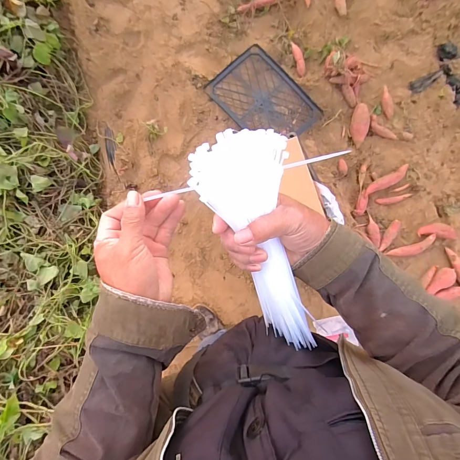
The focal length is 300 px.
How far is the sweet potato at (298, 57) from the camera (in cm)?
146.8
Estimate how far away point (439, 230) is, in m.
1.32
